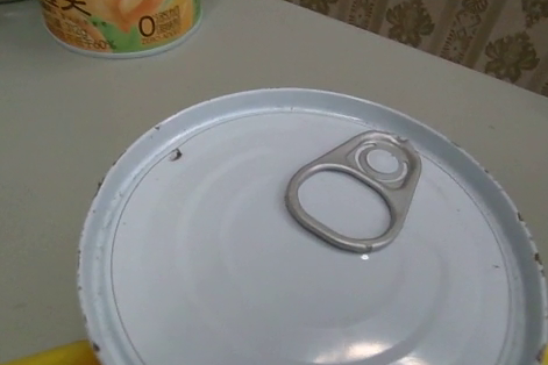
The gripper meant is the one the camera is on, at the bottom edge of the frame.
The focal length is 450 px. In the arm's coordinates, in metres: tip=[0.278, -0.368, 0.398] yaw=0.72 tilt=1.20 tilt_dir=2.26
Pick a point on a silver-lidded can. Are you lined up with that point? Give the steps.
Silver-lidded can: at (311, 284)
Going straight down, the gripper lands at: (291, 358)
Gap right in the picture ≈ 0.001 m
Gap up in the picture ≈ 0.001 m
Picture right, in the arm's axes = (cos(yaw), sin(yaw)) = (cos(0.72), sin(0.72)) = (0.752, 0.659)
Picture up, in the arm's axes = (-sin(yaw), cos(yaw)) = (-0.659, 0.752)
Move = gap right × picture right + gap up × picture up = 0.001 × (0.752, 0.659) + 0.001 × (-0.659, 0.752) = (0.000, 0.001) m
New position = tip + move = (0.278, -0.368) + (0.000, 0.001) = (0.278, -0.367) m
Distance to move = √(0.000² + 0.001²) = 0.001 m
Lined up (within 0.02 m)? 0.001 < 0.02, so yes
